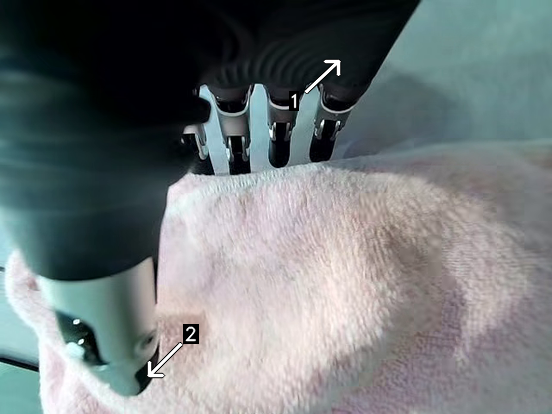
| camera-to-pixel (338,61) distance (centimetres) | 8.0 |
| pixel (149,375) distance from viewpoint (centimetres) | 9.0 |
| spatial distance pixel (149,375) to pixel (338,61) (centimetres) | 11.5 |
